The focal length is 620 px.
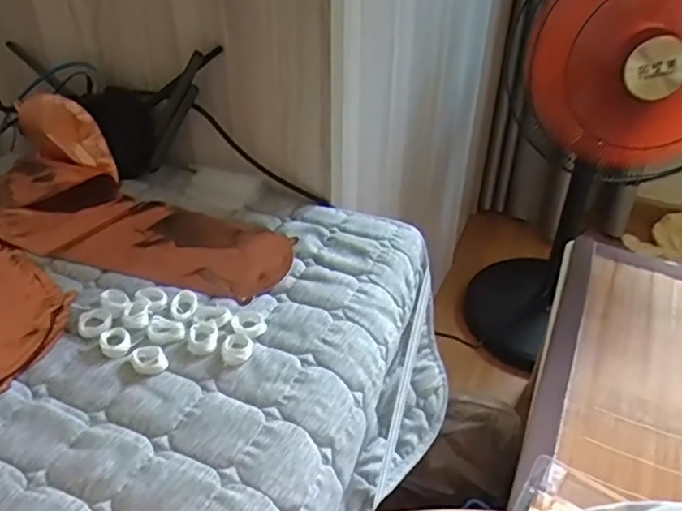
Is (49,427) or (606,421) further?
(606,421)

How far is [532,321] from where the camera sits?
5.640 feet

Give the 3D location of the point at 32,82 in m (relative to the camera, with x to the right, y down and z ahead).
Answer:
(-0.403, -0.227, 0.813)

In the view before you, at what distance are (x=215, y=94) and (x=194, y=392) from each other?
365mm

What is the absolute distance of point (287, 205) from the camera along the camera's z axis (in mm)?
752

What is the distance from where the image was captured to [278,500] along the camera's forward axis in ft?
1.558

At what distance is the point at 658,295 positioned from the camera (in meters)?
1.184

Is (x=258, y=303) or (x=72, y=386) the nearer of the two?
(x=72, y=386)

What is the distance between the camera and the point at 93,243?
2.277ft

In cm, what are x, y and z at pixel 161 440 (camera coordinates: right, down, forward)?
(-14.4, 14.9, 50.0)

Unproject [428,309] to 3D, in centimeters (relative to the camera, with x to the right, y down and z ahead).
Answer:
(11.0, 6.8, 78.0)

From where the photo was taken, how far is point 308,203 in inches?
29.74

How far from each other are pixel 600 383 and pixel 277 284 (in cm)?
63.3

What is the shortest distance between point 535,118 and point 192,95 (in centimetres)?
78.9

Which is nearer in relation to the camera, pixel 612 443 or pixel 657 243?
pixel 612 443

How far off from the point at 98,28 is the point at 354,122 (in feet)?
1.075

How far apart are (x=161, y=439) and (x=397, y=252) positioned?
319mm

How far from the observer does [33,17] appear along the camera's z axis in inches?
30.54

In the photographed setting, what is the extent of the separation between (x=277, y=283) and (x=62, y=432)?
0.799 feet

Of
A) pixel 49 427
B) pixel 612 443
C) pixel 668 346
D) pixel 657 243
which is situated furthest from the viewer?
pixel 657 243

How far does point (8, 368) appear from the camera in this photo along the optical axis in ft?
1.802

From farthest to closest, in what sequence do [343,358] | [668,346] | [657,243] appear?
1. [657,243]
2. [668,346]
3. [343,358]

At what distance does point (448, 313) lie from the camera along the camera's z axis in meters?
1.514
